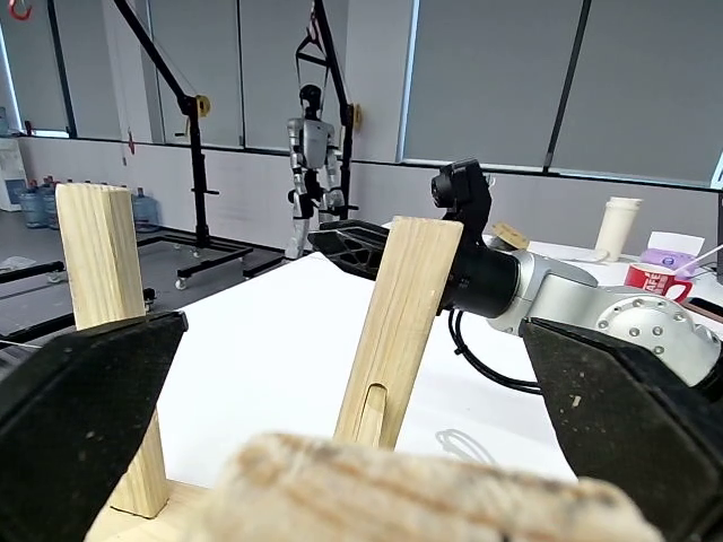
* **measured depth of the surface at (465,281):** 229 mm
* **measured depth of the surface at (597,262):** 1009 mm
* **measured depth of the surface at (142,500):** 226 mm
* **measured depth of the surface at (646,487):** 52 mm
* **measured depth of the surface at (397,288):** 173 mm
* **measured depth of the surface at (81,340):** 66 mm
